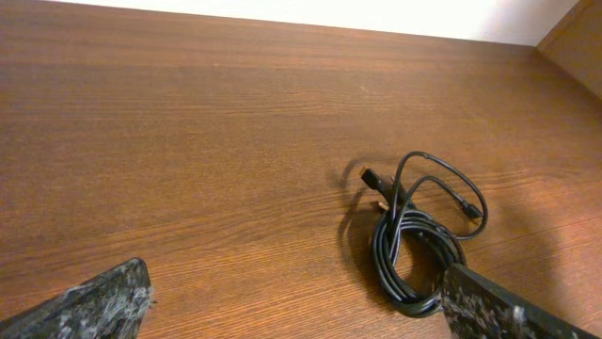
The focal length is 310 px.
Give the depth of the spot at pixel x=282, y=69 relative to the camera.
Around 48.1 centimeters
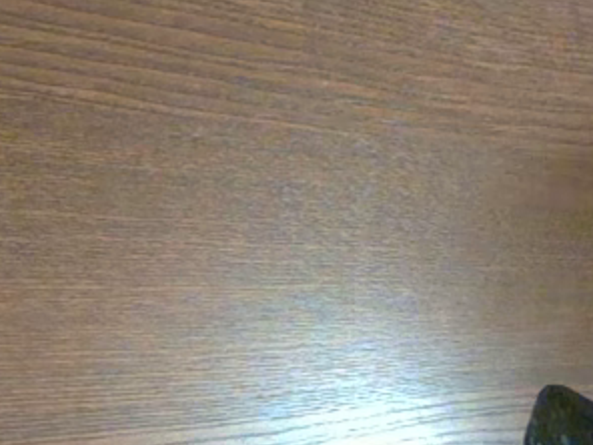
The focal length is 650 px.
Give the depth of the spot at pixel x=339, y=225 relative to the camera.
Around 30.6 centimeters
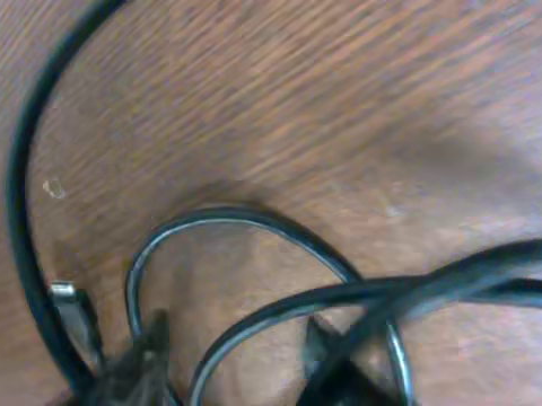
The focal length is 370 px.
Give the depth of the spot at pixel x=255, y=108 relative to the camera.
Around 12.1 centimeters
